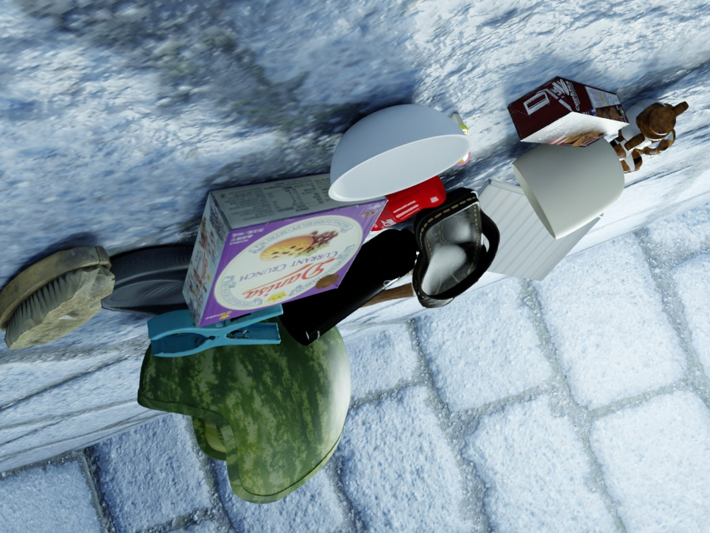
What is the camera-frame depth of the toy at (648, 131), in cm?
74.3
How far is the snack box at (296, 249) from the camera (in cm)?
59.9
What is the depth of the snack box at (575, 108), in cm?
62.7
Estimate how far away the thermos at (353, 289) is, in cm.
84.4
